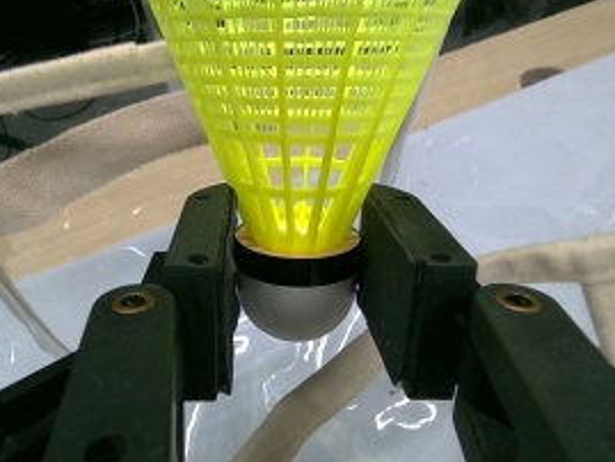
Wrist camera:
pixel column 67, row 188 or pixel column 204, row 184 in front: pixel column 67, row 188
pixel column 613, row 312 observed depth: 5 inches
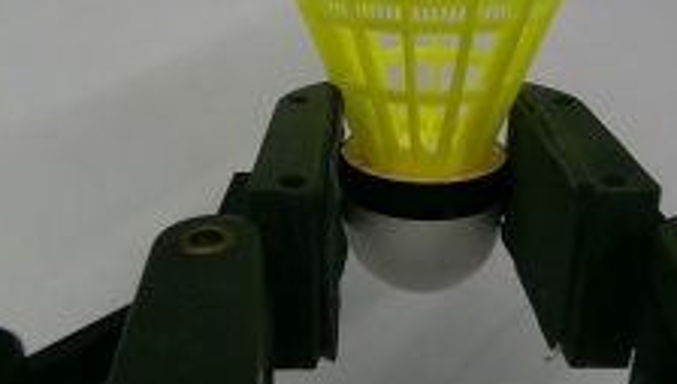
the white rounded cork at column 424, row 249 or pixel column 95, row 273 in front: the white rounded cork at column 424, row 249
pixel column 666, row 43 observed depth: 8 inches
